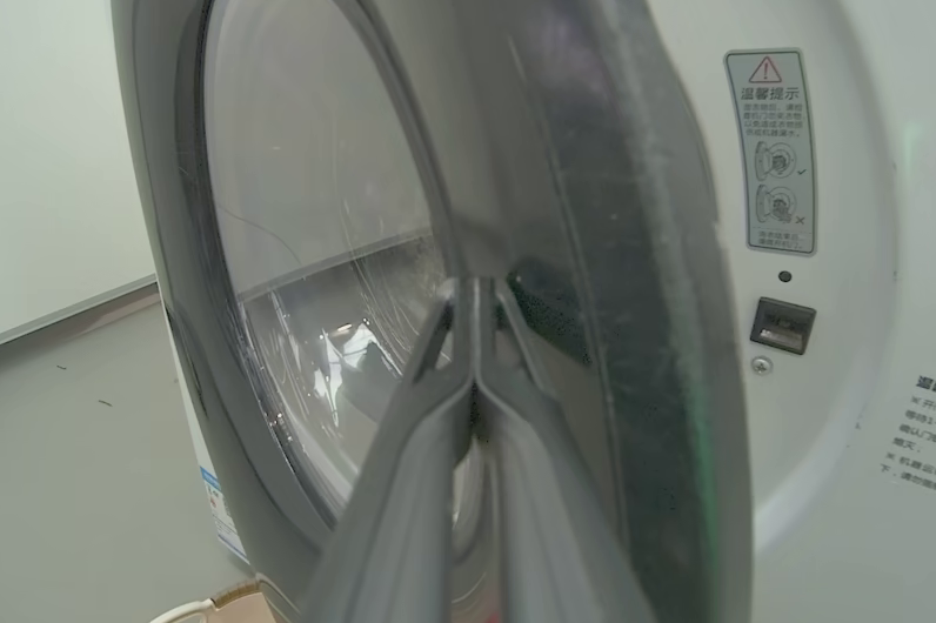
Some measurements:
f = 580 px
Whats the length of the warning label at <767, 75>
approx. 3.0 in

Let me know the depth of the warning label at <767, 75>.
approx. 8.2 in

